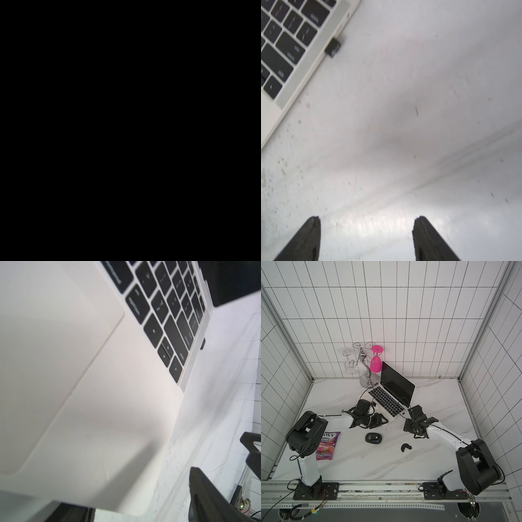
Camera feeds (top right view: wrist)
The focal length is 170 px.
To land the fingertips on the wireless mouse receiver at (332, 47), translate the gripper 0.03m left, 0.08m up and 0.10m forward.
